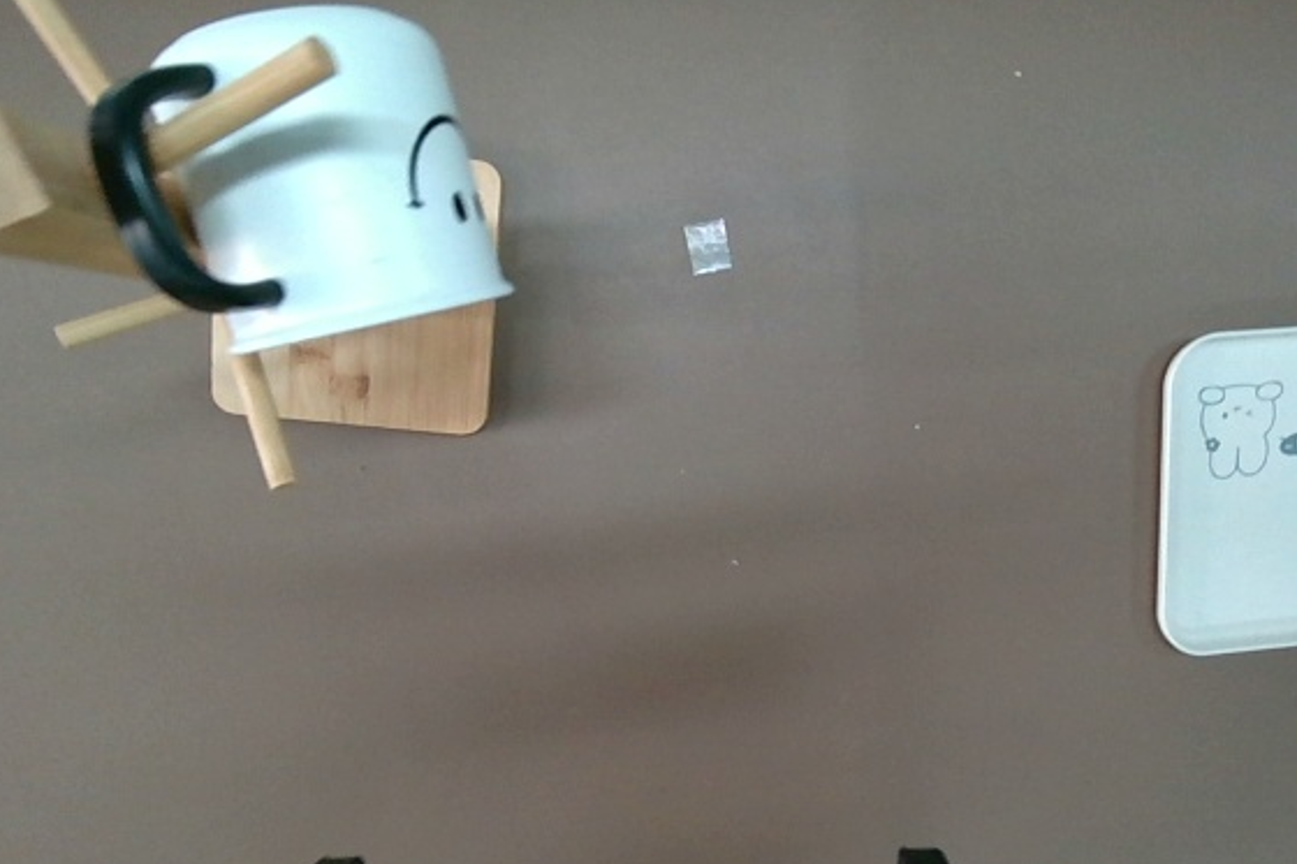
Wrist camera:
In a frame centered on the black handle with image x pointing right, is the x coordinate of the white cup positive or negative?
positive

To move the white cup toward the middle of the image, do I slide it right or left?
right

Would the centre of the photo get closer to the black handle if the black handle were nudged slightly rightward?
yes

